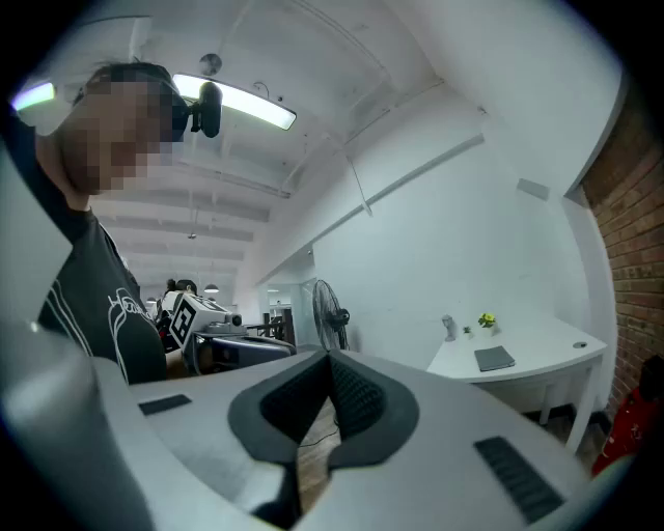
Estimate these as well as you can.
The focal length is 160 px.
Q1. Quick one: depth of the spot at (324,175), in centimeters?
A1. approximately 207.4cm

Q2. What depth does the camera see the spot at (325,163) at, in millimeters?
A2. approximately 2077mm

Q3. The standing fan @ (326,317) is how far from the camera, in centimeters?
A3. approximately 138.0cm

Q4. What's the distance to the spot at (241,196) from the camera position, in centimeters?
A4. approximately 275.8cm

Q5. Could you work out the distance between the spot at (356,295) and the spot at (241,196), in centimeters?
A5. approximately 295.3cm

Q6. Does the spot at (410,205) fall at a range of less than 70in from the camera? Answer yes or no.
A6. yes

